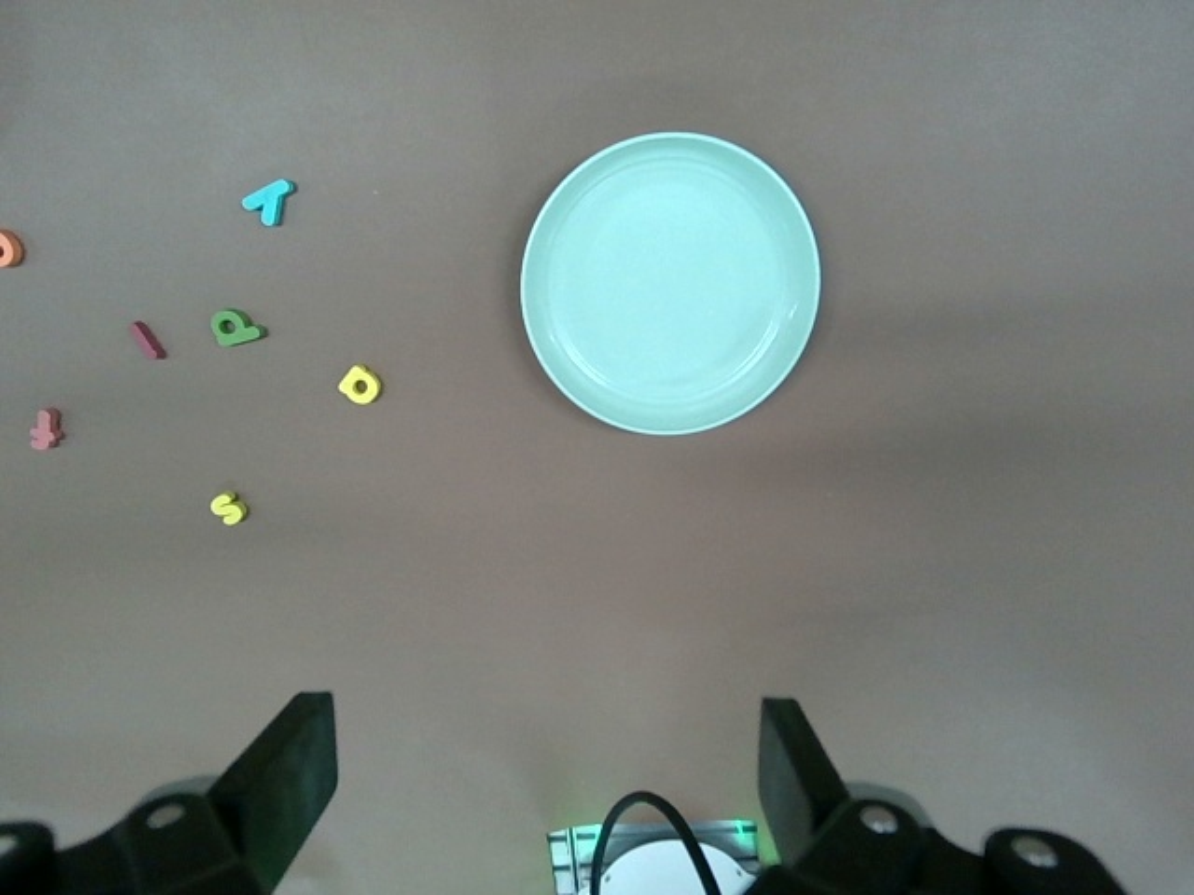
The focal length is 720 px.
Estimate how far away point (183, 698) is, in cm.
63.0
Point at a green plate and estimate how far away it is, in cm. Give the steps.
Position in the image: (670, 280)
Opposite edges: (669, 133), (669, 435)
Span in the image = 435 - 133 = 302 px
True span ≈ 19.9 cm
Depth = focal length · true span / span in the image = 720 · 19.9 / 302 = 47.4 cm
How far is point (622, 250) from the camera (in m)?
0.488
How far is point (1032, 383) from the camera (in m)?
0.521
